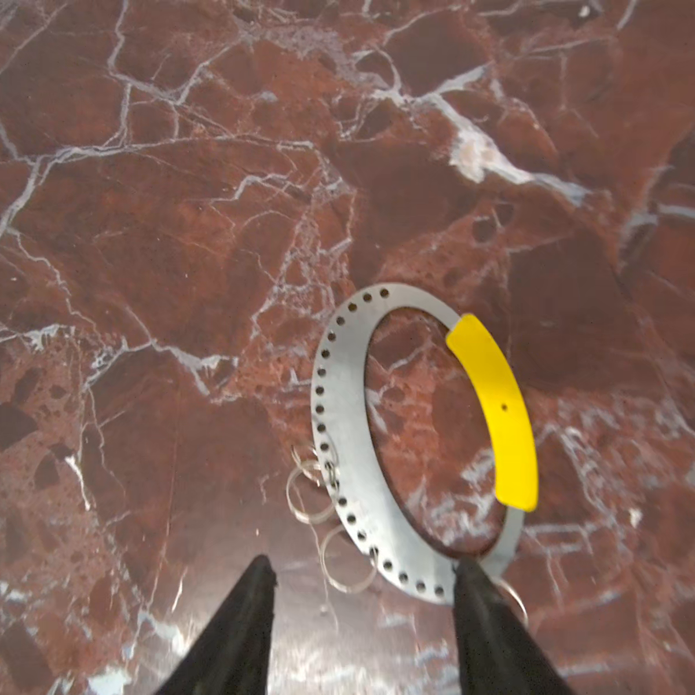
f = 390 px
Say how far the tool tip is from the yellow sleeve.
10.3 centimetres
